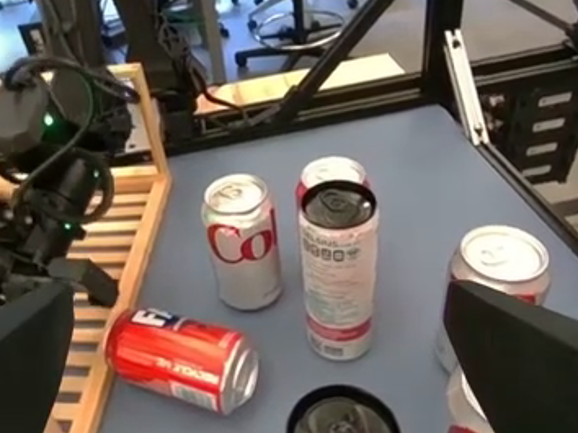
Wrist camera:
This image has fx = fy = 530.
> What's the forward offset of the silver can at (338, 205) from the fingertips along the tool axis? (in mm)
265 mm
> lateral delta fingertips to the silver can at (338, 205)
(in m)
0.081 m right
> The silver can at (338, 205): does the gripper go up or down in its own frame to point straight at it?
down
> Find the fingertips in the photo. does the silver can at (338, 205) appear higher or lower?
higher
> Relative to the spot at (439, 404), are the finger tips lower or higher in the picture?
higher
